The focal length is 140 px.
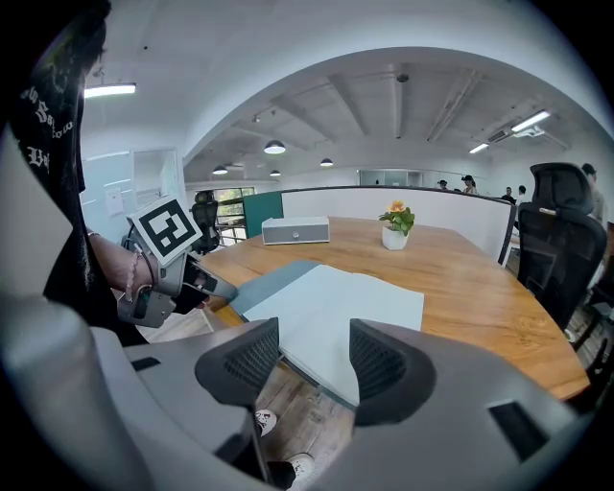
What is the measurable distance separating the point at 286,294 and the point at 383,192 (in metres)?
0.96

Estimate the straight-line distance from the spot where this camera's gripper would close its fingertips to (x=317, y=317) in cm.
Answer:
10.2

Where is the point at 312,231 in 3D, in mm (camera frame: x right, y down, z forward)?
(9, -57, 521)

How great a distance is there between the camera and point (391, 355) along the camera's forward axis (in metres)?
0.06

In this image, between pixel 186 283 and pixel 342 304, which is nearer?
pixel 186 283

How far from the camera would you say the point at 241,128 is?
3.25 m

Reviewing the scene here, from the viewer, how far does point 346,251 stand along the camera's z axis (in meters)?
0.45

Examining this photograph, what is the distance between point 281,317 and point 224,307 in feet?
0.38

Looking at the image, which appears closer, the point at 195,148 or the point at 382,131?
the point at 195,148

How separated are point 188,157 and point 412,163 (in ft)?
22.40

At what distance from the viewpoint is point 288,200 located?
4.319 ft

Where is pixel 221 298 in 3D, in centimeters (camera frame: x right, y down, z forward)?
(-17.3, 10.0, 24.9)

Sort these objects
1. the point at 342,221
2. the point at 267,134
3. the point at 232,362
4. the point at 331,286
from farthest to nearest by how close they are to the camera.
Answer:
the point at 267,134 → the point at 342,221 → the point at 331,286 → the point at 232,362

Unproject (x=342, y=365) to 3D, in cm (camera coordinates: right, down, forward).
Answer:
(3.4, 12.5, 12.7)

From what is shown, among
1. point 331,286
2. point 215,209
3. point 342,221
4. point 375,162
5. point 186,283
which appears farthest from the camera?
point 375,162

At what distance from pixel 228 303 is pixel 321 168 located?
21.629 feet

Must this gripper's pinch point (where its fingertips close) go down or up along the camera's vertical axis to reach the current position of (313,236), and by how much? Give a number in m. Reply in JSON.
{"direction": "up", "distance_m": 0.093}

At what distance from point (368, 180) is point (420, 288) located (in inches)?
242.56

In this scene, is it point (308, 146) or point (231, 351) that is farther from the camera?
point (308, 146)

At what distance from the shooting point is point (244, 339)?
7.0 cm

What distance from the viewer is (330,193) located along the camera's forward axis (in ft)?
3.57

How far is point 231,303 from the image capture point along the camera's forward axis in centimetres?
22.8

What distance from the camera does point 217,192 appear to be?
5.29m

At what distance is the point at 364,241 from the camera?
54.0 cm

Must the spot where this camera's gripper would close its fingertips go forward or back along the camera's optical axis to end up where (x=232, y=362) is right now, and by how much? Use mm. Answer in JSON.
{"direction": "back", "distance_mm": 50}

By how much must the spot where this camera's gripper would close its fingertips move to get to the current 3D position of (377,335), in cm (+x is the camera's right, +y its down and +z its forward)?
(4.9, 0.1, -3.0)

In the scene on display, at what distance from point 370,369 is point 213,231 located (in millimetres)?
2595
